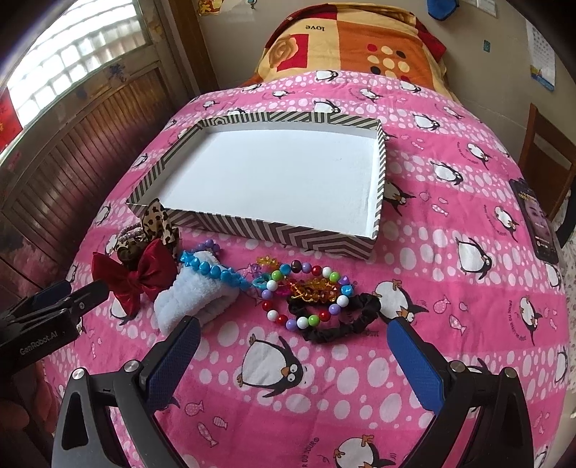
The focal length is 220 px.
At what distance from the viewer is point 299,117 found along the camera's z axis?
12.22 inches

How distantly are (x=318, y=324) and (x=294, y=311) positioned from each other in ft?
0.077

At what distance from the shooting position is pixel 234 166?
303mm

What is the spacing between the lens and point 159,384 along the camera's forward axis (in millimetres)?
63

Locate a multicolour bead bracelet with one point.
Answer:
(306,288)

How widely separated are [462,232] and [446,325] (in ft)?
0.388

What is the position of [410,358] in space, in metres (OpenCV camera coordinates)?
(0.054, 0.046, 0.081)

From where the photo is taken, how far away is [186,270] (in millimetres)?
180

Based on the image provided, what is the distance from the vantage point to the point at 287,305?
0.629 feet

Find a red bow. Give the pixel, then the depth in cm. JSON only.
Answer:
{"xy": [133, 277], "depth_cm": 18.5}

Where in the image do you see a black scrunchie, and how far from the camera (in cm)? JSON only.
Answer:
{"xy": [344, 327], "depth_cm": 16.5}

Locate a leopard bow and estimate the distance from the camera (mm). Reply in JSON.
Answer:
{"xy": [158, 219], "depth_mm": 196}

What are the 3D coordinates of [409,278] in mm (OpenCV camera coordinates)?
(113, 21, 188)

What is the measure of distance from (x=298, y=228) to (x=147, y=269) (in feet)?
0.497

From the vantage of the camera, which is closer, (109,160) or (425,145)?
(425,145)

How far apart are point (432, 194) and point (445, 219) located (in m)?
0.041

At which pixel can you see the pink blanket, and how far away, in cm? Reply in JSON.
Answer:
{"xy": [449, 288], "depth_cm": 17.5}

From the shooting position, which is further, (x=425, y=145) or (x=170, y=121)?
(x=170, y=121)

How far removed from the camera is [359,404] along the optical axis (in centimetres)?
14.0

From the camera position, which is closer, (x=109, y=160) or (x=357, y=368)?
(x=357, y=368)

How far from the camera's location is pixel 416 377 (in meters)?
0.073

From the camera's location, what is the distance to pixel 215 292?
17.1 centimetres

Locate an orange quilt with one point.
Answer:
[360,39]
